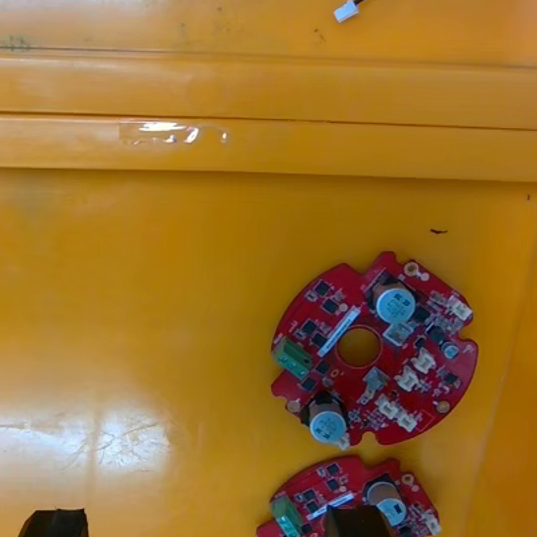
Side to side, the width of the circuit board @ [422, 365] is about 9 cm.
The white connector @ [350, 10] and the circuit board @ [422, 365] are 15 cm apart.
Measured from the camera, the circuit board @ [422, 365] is 24 cm away.
